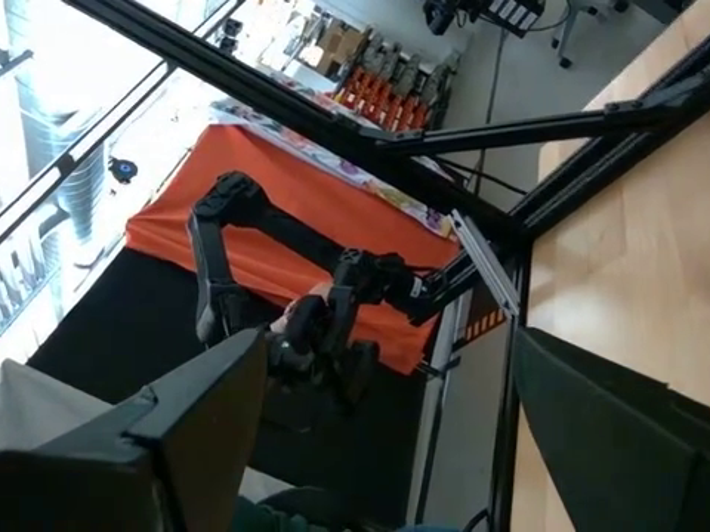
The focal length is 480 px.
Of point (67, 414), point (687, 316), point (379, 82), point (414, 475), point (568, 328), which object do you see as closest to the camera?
point (687, 316)

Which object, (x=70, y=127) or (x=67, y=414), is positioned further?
(x=70, y=127)

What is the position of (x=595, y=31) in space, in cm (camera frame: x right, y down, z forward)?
(121.7, -118.8, 242.9)

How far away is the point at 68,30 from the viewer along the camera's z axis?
2358 mm

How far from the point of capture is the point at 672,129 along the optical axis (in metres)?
0.455

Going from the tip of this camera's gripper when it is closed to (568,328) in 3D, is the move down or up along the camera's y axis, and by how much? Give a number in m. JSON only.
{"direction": "down", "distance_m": 0.043}

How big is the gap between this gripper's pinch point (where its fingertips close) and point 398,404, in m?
2.318

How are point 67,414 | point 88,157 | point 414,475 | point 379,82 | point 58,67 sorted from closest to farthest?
point 67,414
point 414,475
point 58,67
point 88,157
point 379,82

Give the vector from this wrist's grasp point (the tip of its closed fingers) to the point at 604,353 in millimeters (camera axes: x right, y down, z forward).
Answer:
(207, 57, 307)

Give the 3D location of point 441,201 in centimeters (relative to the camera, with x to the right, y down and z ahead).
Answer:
(11.1, -8.3, 62.1)

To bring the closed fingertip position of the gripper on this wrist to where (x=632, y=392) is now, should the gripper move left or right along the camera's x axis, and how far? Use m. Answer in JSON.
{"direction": "right", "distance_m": 0.034}

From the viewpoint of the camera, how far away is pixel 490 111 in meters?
3.414

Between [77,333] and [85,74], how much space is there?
147.4 cm

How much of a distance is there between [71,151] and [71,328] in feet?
3.364

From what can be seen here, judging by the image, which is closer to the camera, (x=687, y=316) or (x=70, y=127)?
(x=687, y=316)

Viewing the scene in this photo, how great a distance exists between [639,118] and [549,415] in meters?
0.465

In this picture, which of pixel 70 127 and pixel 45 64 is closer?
pixel 45 64

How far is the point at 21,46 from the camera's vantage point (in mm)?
2142

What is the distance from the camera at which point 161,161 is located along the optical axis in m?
3.252

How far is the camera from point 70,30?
236.9 centimetres

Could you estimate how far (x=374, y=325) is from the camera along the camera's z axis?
238.3cm

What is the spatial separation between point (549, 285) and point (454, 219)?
5.65 inches

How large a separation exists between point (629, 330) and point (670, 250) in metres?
0.075

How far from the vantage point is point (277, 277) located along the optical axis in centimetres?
250.7

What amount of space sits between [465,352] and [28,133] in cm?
244.1

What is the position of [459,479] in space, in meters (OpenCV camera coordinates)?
(0.401, 0.824, 1.842)

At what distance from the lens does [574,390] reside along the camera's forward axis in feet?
0.280
